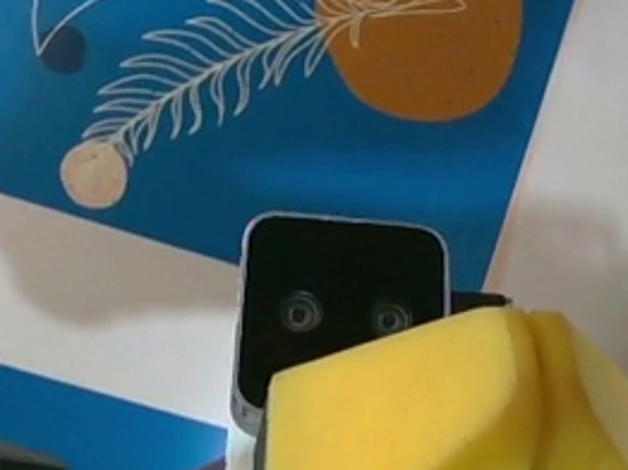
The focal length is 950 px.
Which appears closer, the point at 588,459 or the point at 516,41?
the point at 588,459

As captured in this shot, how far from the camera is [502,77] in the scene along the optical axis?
722 millimetres

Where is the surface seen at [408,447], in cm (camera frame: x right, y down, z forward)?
(0.9, 2.1, 9.2)

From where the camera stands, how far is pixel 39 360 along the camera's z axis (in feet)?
2.440

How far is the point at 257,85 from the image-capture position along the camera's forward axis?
28.69 inches

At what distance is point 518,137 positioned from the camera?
724mm

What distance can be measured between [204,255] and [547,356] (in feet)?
2.144

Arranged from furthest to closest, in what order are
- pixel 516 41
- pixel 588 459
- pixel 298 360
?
pixel 516 41, pixel 298 360, pixel 588 459

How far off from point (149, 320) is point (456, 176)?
25.9cm

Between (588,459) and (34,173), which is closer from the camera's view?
(588,459)

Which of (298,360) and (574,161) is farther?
(574,161)

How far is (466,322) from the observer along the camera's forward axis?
9.7cm

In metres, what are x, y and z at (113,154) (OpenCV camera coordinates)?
(-0.147, -0.060, 0.734)

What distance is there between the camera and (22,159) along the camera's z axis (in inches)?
28.99

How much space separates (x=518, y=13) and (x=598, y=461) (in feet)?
2.208

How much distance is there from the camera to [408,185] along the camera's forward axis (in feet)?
2.390

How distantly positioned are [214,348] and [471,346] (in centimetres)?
65.5

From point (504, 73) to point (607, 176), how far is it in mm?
115

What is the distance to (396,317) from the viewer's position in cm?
18.9

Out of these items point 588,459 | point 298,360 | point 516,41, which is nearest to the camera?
point 588,459

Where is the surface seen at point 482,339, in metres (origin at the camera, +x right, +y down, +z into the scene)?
(0.017, 0.011, 0.094)

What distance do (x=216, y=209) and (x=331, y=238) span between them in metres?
0.544

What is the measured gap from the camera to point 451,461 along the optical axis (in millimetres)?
88
